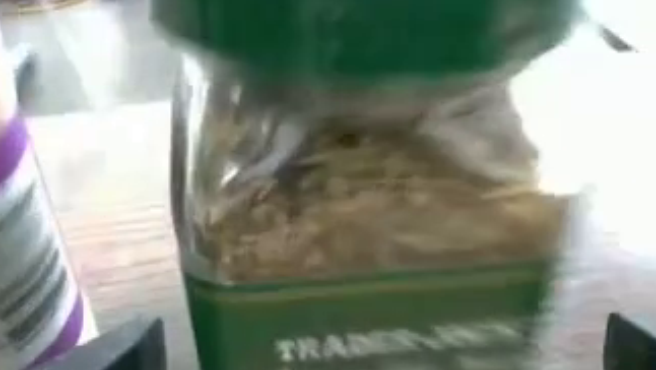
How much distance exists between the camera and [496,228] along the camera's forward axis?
71mm

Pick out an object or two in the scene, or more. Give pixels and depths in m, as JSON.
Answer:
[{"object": "green-lidded spice jar", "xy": [362, 305], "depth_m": 0.075}]

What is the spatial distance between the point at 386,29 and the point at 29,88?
2.354m

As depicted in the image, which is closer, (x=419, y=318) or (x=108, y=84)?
(x=419, y=318)

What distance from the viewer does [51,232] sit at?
0.118 metres

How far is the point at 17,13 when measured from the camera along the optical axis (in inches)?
105.46

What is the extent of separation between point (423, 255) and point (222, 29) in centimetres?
3.1

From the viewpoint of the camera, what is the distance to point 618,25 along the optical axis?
2.485 m

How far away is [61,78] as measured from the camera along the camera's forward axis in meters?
2.225

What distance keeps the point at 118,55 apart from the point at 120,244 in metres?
2.346

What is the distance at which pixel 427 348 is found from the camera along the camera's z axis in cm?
7.9

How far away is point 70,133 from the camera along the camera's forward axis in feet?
0.749

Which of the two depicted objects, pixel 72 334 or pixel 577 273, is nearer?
pixel 72 334

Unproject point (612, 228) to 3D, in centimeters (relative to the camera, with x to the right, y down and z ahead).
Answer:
(8.0, 1.3, 18.7)

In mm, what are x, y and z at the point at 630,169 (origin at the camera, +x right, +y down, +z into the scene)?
(95, -5, 210)

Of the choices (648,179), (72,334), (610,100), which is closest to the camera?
(72,334)

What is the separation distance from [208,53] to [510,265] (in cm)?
3.9

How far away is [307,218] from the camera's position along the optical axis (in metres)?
0.069
